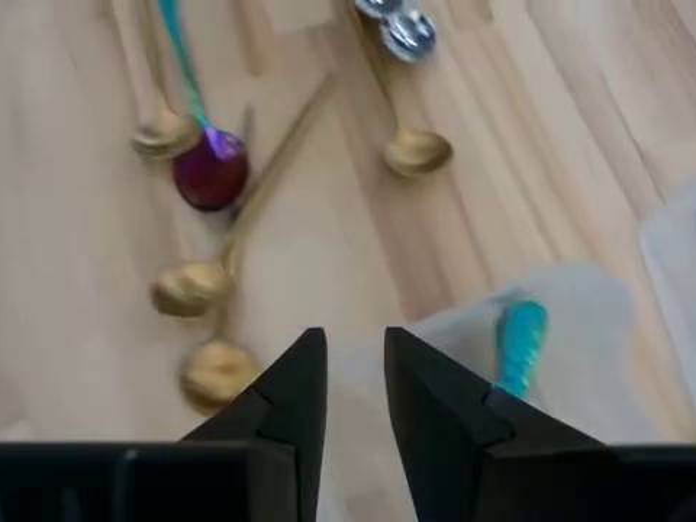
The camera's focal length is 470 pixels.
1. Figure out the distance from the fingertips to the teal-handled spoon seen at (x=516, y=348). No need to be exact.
about 12 cm
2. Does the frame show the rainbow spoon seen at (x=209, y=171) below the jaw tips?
no
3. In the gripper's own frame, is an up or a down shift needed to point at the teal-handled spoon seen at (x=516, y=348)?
down
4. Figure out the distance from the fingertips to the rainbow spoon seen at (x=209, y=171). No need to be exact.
about 17 cm
